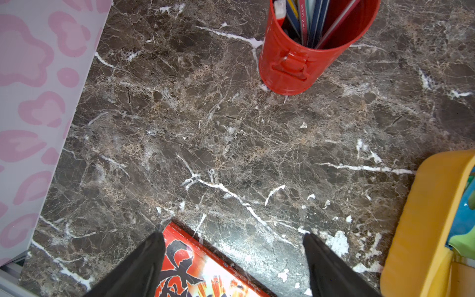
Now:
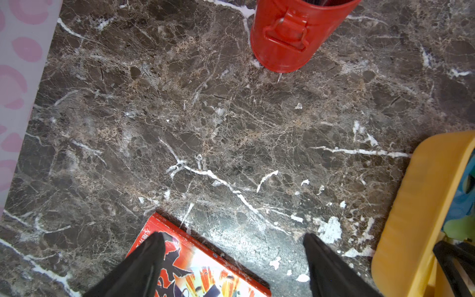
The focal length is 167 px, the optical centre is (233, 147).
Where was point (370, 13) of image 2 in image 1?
[368, 41]
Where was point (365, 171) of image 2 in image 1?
[369, 187]
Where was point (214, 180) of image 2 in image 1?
[225, 193]
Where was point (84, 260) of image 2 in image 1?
[106, 265]
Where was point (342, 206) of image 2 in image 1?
[348, 221]
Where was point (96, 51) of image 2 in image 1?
[125, 78]
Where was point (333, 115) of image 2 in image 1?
[336, 133]
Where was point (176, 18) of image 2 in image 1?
[193, 49]
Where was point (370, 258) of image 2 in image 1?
[379, 274]
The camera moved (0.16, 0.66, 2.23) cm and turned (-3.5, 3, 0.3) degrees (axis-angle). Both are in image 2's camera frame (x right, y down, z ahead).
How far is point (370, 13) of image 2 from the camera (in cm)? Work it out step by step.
Same point in image 1: (368, 41)
Lens distortion: small, but non-square pixels can throw off triangulation
Depth ≈ 22.7 cm
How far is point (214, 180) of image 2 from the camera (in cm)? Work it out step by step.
Same point in image 1: (225, 193)
Lens distortion: small
Corrected for the turn = (225, 193) rotated by (3.5, -3, -0.3) degrees = (217, 182)
Parallax in x = 217 − 214 = 3 px, too small to triangulate
Depth ≈ 24.0 cm
